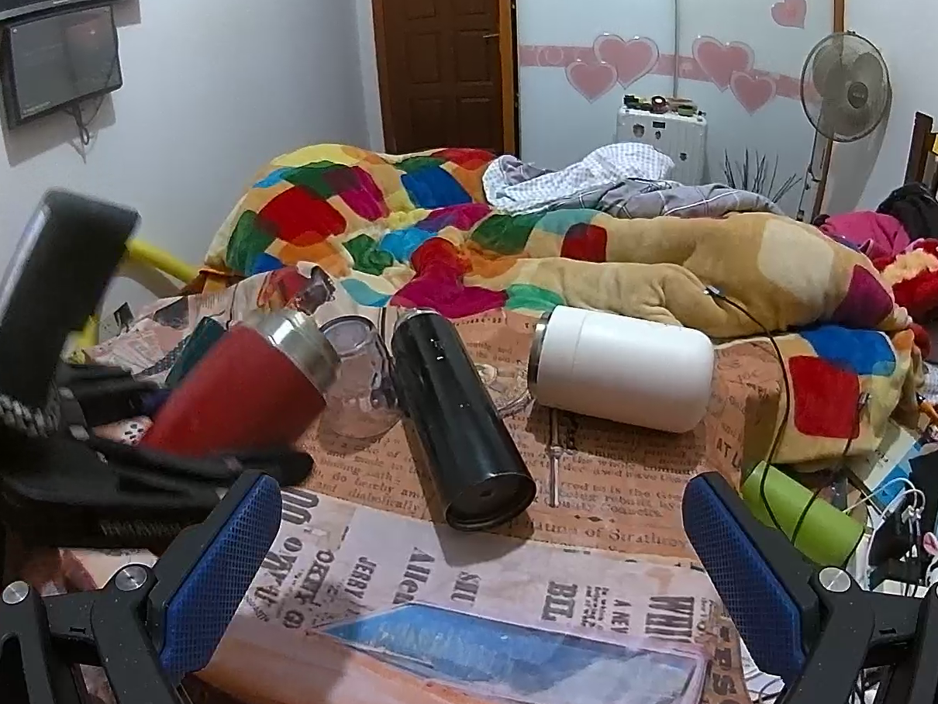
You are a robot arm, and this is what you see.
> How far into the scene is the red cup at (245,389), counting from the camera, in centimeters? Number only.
18.1
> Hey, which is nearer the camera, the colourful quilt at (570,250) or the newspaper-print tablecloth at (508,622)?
newspaper-print tablecloth
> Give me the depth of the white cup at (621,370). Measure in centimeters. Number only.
33.3
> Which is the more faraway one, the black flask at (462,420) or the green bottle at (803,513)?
green bottle
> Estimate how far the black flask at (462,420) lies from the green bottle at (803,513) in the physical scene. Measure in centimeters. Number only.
38.6
